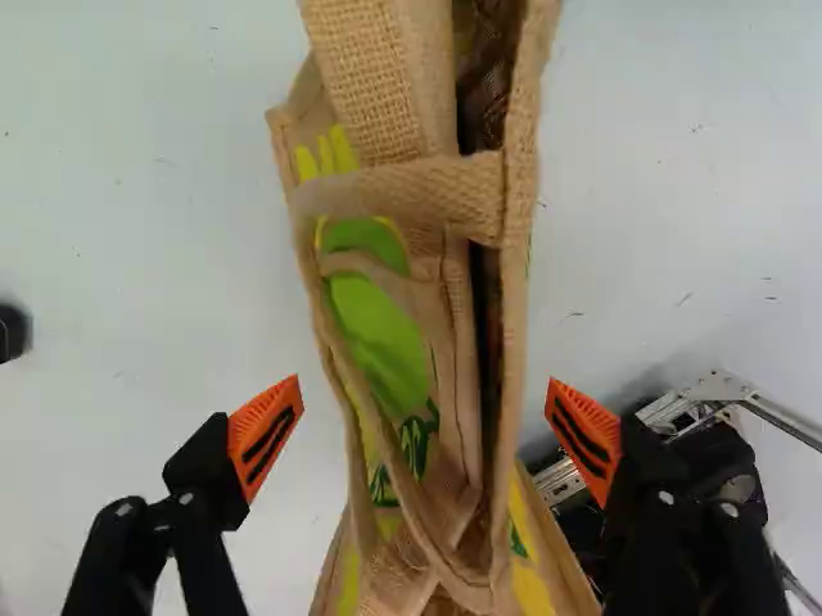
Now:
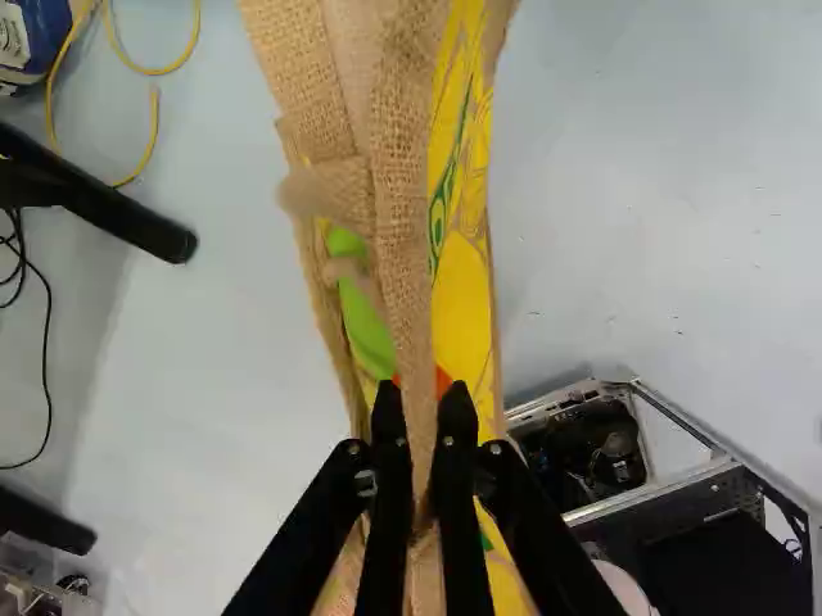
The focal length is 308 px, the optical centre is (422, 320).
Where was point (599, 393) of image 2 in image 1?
[693, 417]
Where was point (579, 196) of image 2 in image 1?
[621, 121]
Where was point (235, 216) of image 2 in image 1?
[71, 270]
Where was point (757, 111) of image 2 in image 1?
out of view
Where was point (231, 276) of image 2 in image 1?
[100, 363]
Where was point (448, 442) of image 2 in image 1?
on the gripper
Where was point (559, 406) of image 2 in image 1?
hidden
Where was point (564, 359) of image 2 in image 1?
[624, 368]
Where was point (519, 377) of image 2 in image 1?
hidden
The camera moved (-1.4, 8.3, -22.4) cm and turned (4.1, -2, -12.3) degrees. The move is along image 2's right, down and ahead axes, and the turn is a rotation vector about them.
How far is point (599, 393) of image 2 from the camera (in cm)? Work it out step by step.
In image 1: (693, 417)
Lens distortion: small
Without the rotation = (693, 417) rotated by (-4.1, 2, 12.3) degrees = (691, 506)
Shift in y = 506 - 393 = 113 px
Pixels from centre = 506 - 320 = 186 px
Depth = (focal length * move down - pixels from centre * move ahead) / shift = (308 * 8.3 - 186 * (-22.4)) / 113 = (2556.4 - (-4166.4)) / 113 = 6722.8 / 113 = 59.5 cm
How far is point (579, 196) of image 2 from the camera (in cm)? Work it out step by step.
In image 1: (621, 121)
Lens distortion: small
Without the rotation = (621, 121) rotated by (-4.1, 2, 12.3) degrees = (664, 193)
Shift in x = 664 - 579 = 85 px
Pixels from centre = 664 - 422 = 242 px
Depth = (focal length * move right - pixels from centre * move ahead) / shift = (308 * (-1.4) - 242 * (-22.4)) / 85 = (-431.2 - (-5420.8)) / 85 = 4989.6 / 85 = 58.7 cm
